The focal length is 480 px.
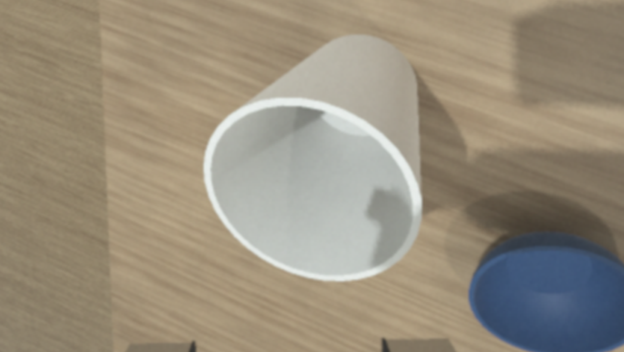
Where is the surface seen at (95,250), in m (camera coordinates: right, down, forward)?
(-0.855, 0.292, 1.864)

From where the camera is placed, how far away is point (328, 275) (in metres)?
0.217

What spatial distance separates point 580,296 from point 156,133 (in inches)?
11.56

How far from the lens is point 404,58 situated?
25.4cm

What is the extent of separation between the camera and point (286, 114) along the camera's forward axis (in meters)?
0.259

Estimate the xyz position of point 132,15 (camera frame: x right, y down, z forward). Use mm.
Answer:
(-112, -100, 290)

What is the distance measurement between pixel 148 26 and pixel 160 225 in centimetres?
17.5

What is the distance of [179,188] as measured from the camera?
0.367 metres

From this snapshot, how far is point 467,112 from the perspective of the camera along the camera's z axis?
26.6 centimetres

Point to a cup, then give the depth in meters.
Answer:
(325,163), 0.270 meters

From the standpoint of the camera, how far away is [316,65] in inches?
8.14

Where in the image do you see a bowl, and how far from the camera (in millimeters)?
(558, 296), 314 millimeters

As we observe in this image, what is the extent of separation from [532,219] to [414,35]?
5.14 inches

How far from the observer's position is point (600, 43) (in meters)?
0.229

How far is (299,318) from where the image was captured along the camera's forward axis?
1.358 ft
